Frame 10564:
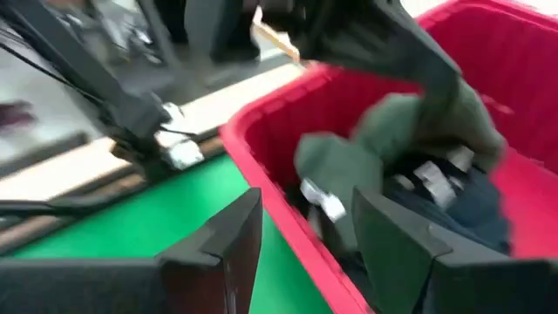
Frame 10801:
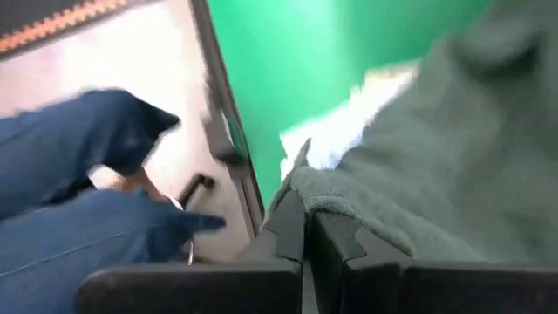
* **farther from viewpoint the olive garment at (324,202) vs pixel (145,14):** Pixel (145,14)
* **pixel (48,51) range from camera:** 1587 mm
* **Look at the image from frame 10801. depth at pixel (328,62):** 348 mm
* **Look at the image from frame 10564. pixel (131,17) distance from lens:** 2338 mm
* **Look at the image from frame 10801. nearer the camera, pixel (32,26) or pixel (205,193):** Pixel (205,193)
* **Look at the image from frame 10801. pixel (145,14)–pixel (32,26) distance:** 744 mm
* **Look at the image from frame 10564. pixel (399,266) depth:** 72 mm
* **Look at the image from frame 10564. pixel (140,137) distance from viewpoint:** 445 mm
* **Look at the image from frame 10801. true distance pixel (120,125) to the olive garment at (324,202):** 661 mm
